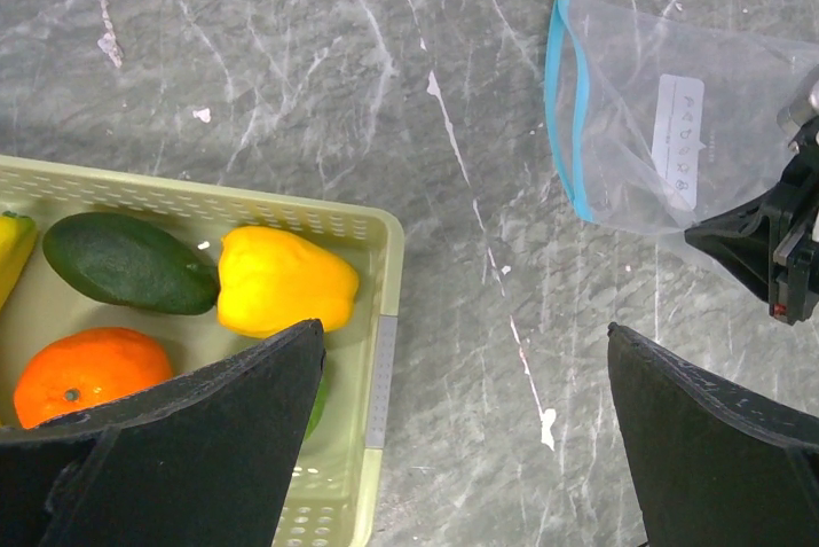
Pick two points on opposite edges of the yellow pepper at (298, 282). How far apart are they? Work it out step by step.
Actual span: about 8.5 cm
Endpoints: (218, 280), (358, 285)
Span in the image = sqrt((358 - 218)^2 + (285 - 280)^2) = 140 px
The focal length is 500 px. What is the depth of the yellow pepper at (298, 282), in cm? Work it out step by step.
Depth = focal length * actual span / span in the image = 500 * 8.5 / 140 = 30.4 cm
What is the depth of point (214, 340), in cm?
35.3
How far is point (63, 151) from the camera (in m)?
0.344
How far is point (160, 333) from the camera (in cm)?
34.2
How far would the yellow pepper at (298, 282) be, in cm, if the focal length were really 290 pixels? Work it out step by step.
Depth = focal length * actual span / span in the image = 290 * 8.5 / 140 = 17.6 cm
